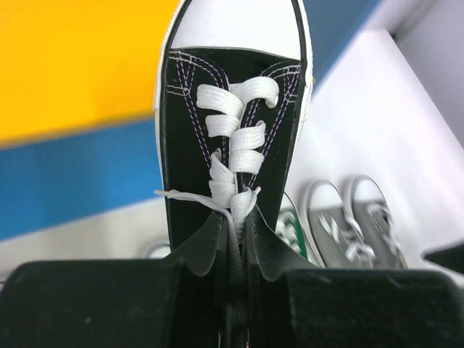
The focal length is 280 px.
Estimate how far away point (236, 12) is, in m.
0.14
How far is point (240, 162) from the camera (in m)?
0.12
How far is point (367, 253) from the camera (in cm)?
44.7
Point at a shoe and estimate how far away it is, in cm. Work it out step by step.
Pixel: (337, 244)
Edge pixels: (309, 244), (352, 219)
Span in the image = sqrt((352 - 309)^2 + (244 - 219)^2) = 50 px
Actual span: about 8.6 cm
Depth = focal length * actual span / span in the image = 280 * 8.6 / 50 = 48.2 cm
